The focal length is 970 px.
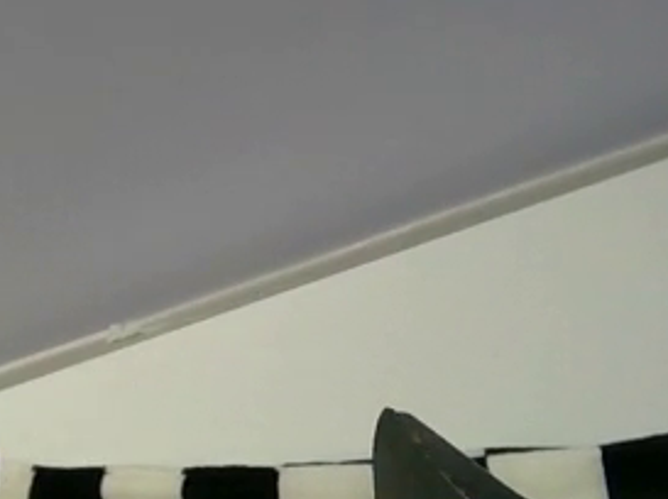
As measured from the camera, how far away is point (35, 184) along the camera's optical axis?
0.64 metres

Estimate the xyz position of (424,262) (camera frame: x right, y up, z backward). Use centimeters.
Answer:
(5.9, -1.0, -66.0)

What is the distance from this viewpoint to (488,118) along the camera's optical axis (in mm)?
669

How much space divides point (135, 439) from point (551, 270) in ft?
0.93

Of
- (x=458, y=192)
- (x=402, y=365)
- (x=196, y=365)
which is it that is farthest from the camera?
(x=458, y=192)

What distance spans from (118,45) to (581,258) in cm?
31.3

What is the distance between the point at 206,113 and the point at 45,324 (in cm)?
21.6

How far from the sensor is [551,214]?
658 mm

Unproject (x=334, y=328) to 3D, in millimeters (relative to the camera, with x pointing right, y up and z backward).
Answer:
(-1, -52, -636)

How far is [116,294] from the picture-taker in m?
0.71

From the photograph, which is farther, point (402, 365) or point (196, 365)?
point (196, 365)

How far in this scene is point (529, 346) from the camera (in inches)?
22.60

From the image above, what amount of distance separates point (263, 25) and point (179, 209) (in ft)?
0.47

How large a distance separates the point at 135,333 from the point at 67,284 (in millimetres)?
62

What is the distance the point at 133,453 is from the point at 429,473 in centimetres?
51.9

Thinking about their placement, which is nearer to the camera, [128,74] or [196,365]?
[128,74]

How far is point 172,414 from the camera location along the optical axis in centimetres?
62.0

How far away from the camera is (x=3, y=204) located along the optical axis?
0.65 m

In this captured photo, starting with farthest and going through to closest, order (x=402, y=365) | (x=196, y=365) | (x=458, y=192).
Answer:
(x=458, y=192) > (x=196, y=365) > (x=402, y=365)

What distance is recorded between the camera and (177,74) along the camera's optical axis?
2.004ft

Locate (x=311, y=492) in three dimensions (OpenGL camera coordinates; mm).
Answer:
(-12, -134, -526)

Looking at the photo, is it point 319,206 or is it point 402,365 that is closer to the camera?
point 402,365

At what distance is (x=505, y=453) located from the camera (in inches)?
19.96
